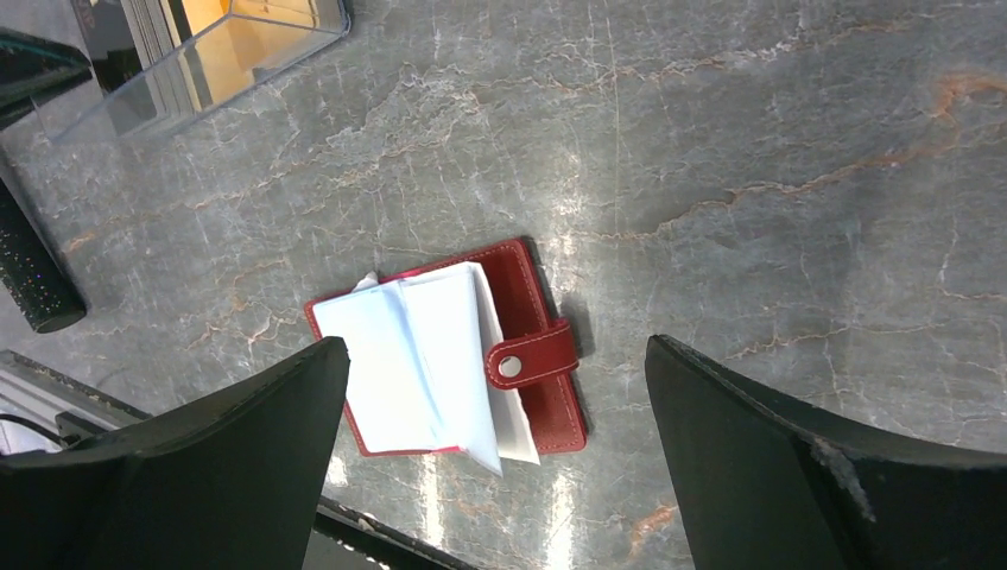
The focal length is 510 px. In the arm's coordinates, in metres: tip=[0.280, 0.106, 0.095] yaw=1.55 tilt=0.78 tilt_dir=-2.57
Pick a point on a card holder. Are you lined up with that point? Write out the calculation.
Card holder: at (533, 361)
Where the gripper would land if it went straight down: (595, 280)
Gap right in the image ≈ -0.015 m
Gap up in the image ≈ -0.030 m
Image right, in the arm's axes = (cos(yaw), sin(yaw)) = (cos(1.55), sin(1.55)) = (0.021, 1.000)
Image up, in the arm's axes = (-sin(yaw), cos(yaw)) = (-1.000, 0.021)
Move = gap right × image right + gap up × image up = -0.015 × (0.021, 1.000) + (-0.030) × (-1.000, 0.021) = (0.030, -0.016) m
Target = tip + move = (0.280, 0.106) + (0.030, -0.016) = (0.310, 0.090) m
Length of the move = √(0.030² + (-0.016)²) = 0.034 m
Lined up (within 0.02 m)? 0.034 ≥ 0.02, so no
